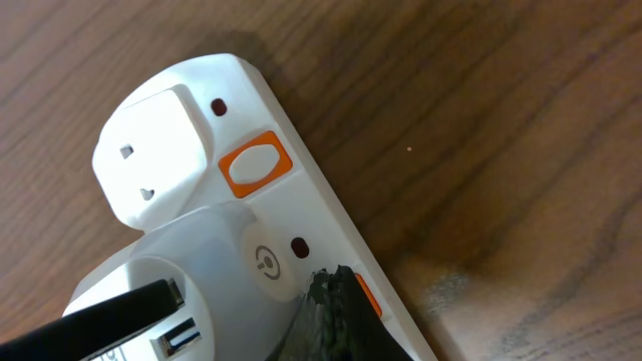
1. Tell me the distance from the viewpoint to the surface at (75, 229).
Approximately 6.6 inches.
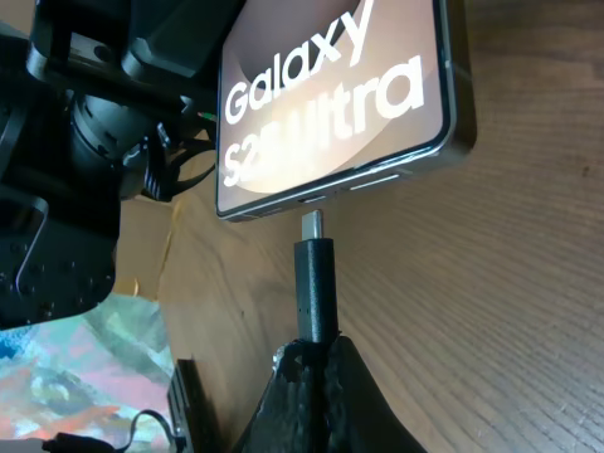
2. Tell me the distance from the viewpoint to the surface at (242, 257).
Approximately 19.5 inches.
